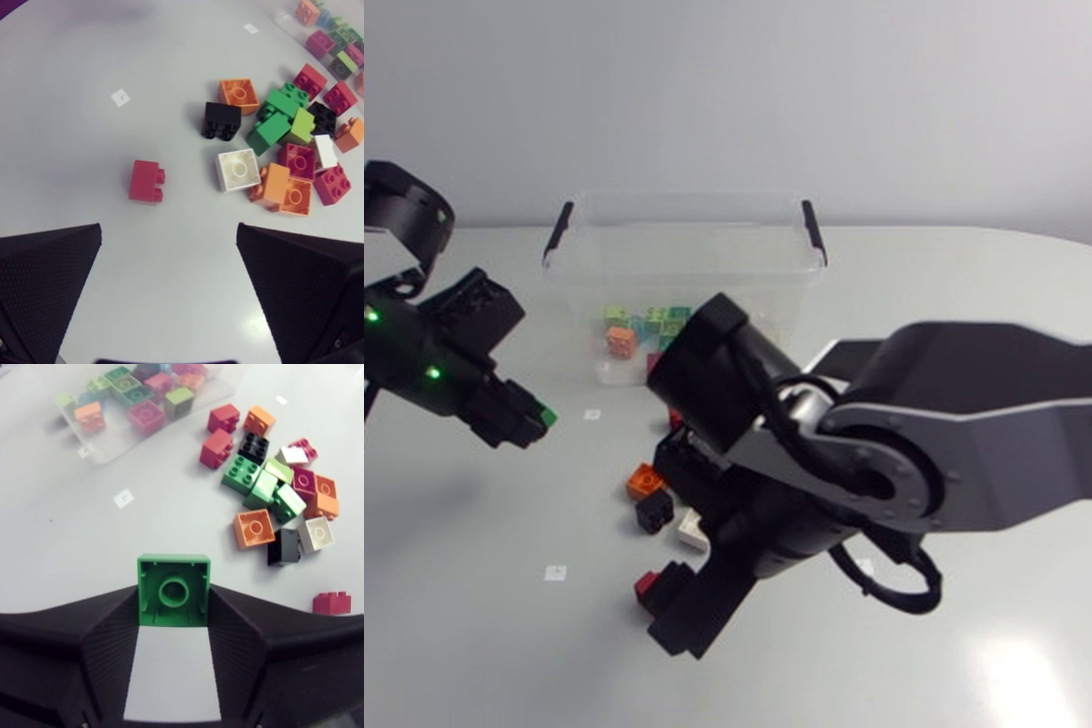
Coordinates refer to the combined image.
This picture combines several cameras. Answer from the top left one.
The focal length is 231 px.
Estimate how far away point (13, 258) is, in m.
0.043
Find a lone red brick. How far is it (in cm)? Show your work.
Location: (147, 181)
Edge pixels: (144, 201), (149, 161)
Apparent size = sqrt((149 - 144)^2 + (201 - 161)^2) = 40 px
Real size: about 3.1 cm
Depth = focal length * real size / apparent size = 231 * 3.1 / 40 = 17.9 cm
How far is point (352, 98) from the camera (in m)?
0.194
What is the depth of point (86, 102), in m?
0.230
